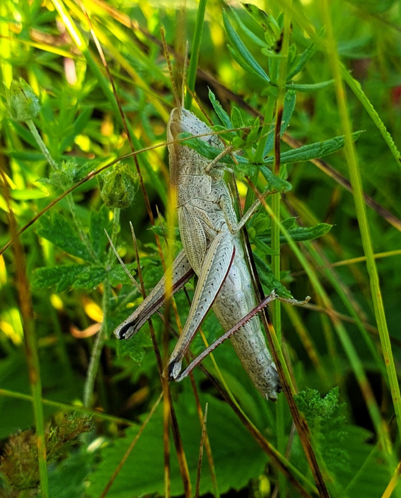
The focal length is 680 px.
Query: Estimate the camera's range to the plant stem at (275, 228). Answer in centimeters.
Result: Approximately 6.2 centimeters.
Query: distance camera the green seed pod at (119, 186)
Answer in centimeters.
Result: It's roughly 6.6 centimeters from the lens.
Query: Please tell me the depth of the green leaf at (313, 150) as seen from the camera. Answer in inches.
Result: About 2.3 inches.
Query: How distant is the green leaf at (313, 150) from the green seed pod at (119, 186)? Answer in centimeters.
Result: It comes to 1.9 centimeters.
